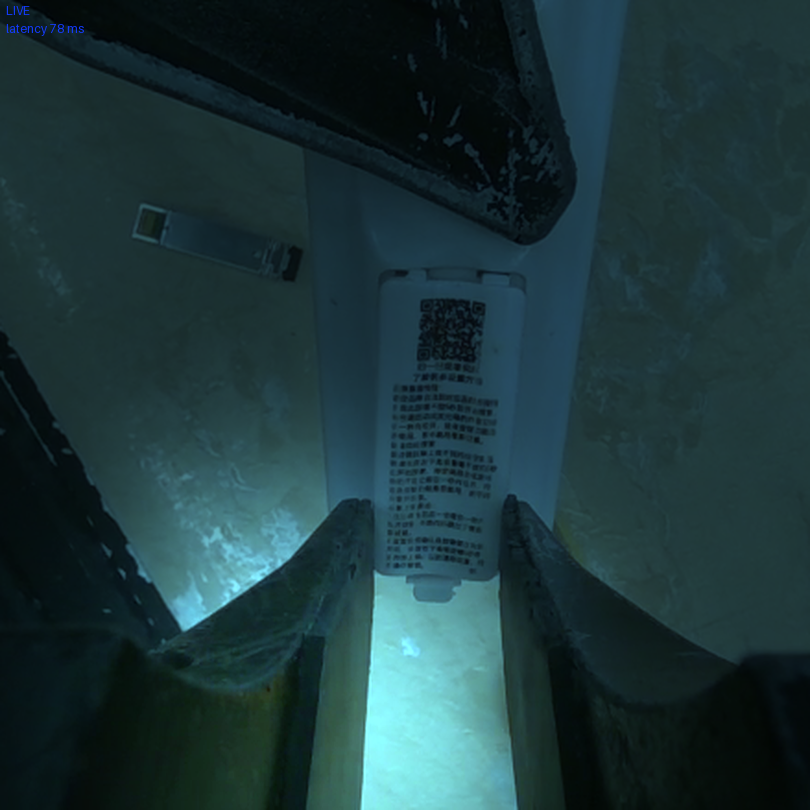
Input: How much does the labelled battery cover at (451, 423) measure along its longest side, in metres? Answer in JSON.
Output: {"answer_m": 0.055}
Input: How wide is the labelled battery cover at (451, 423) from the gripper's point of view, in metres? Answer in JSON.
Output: {"answer_m": 0.022}
